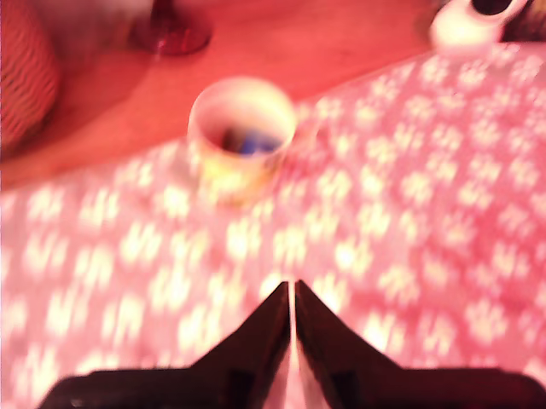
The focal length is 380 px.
Query: Is the blurry blue capsule near column 252, row 142 or the spot at column 330, row 343 the nearer one?
Options: the blurry blue capsule near column 252, row 142 | the spot at column 330, row 343
Result: the spot at column 330, row 343
Query: Report the depth value at the spot at column 90, row 97.
Options: 39.1 cm | 21.8 cm
Result: 39.1 cm
Query: Roughly how far is the blurry blue capsule near column 252, row 142 from the spot at column 330, row 343 in the actual scene?
Options: 58.1 cm | 117.8 cm | 28.7 cm
Result: 28.7 cm
Query: Is the spot at column 76, row 22 less than 61 cm away from where the picture was taken?
Options: Yes | No
Result: Yes
Query: From the spot at column 115, row 12, how far is the spot at column 90, row 97?
Options: 6.9 cm | 13.5 cm | 3.6 cm | 26.2 cm
Result: 13.5 cm
